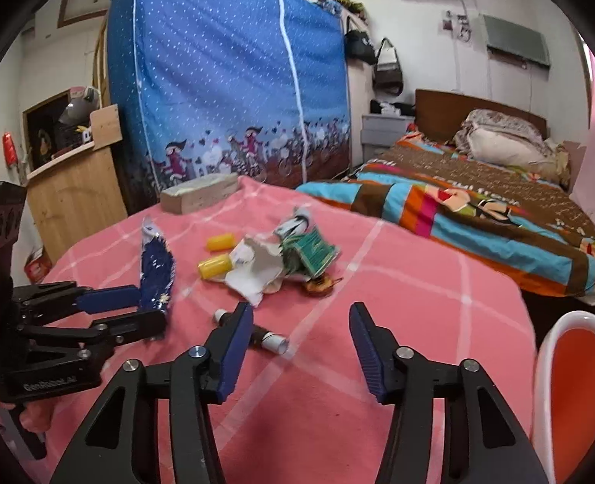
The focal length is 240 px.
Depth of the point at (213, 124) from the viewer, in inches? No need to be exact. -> 30 inches
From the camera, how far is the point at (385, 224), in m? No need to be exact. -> 0.27 metres
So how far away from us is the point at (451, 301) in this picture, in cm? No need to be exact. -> 15 centimetres
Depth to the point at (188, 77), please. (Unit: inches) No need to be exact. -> 25 inches
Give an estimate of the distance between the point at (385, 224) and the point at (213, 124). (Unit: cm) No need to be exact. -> 79 centimetres
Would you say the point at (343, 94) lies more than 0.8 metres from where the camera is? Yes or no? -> Yes
